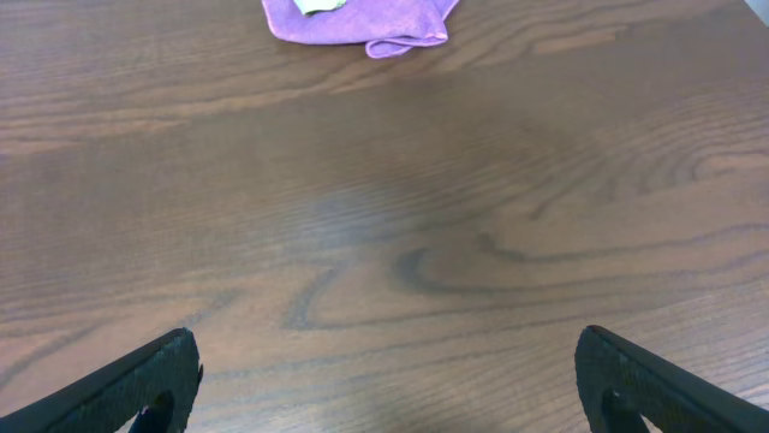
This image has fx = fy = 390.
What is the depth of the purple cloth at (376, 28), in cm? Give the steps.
Actual span ≈ 18.3 cm
Edge pixels: (270, 28), (446, 28)
Apparent span = 446 - 270 = 176 px
Depth = focal length × actual span / apparent span = 390 × 18.3 / 176 = 40.6 cm
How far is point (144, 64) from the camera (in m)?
0.410
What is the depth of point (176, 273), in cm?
32.4
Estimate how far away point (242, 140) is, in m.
0.374
